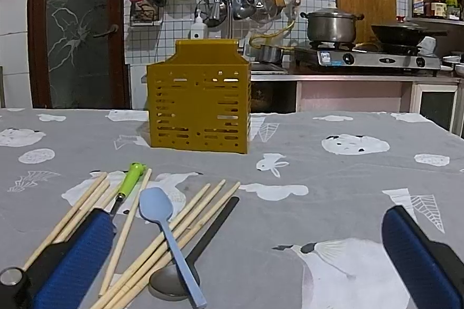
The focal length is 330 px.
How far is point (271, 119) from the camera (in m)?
0.63
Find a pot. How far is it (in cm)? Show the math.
Position in the image: (331, 24)
Opposite edges: (331, 43), (332, 7)
Apparent size = √((332 - 331)² + (43 - 7)²) = 36 px
True size ≈ 16.9 cm
Distance = focal length · true size / apparent size = 330 · 16.9 / 36 = 154.9 cm
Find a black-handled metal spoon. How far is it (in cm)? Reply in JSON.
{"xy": [166, 284], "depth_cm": 20.8}
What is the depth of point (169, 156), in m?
0.46
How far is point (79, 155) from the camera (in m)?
0.44
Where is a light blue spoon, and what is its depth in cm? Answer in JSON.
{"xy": [155, 205], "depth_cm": 30.9}
